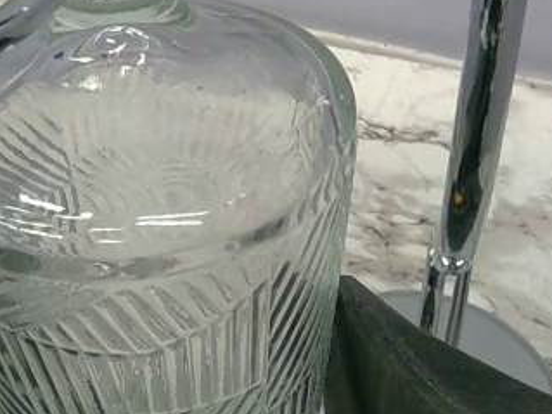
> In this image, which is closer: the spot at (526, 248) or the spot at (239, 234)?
the spot at (239, 234)
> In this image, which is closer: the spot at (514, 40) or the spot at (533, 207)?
the spot at (514, 40)
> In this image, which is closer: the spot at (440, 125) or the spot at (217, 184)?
the spot at (217, 184)
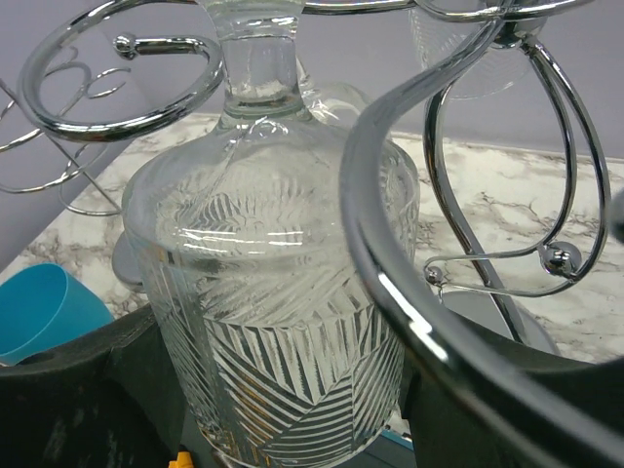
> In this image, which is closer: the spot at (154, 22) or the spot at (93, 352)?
the spot at (93, 352)
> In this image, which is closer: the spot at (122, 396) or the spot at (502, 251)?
the spot at (122, 396)
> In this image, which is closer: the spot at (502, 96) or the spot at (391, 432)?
the spot at (391, 432)
